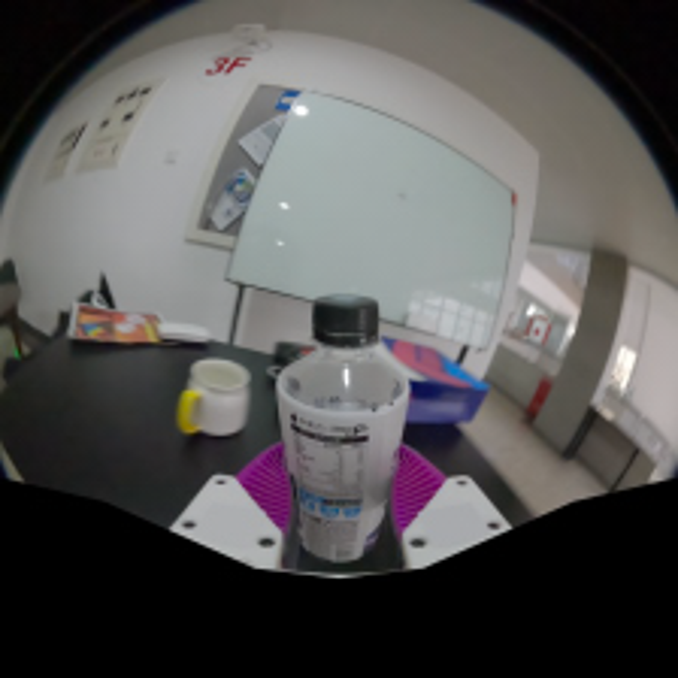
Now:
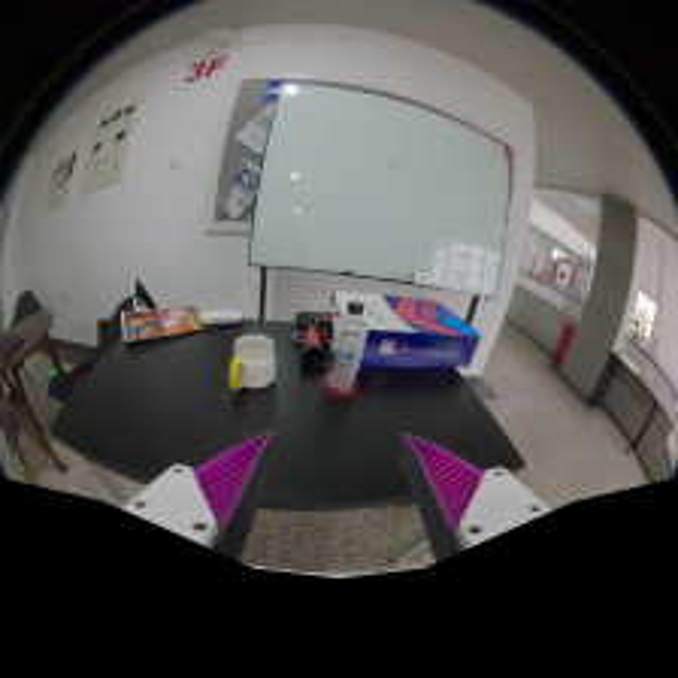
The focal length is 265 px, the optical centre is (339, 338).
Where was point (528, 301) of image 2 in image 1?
[503, 356]
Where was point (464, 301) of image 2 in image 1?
[452, 350]
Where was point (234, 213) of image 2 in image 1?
[219, 224]
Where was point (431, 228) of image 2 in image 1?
[431, 268]
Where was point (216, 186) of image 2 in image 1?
[207, 190]
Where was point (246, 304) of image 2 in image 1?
[216, 324]
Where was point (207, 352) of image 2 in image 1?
[159, 373]
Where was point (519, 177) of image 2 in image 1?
[517, 227]
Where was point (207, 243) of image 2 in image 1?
[185, 252]
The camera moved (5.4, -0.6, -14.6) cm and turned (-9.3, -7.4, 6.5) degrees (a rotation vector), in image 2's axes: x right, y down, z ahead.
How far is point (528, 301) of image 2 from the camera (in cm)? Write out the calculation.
Match in image 1: (503, 356)
Lens distortion: too large to triangulate
Depth ≈ 375.8 cm
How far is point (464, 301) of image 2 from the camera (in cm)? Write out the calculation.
Match in image 1: (452, 350)
Lens distortion: too large to triangulate
Depth ≈ 167.4 cm
